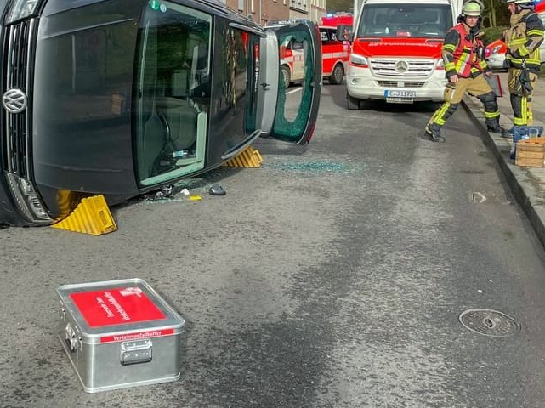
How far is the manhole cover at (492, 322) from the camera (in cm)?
432.8
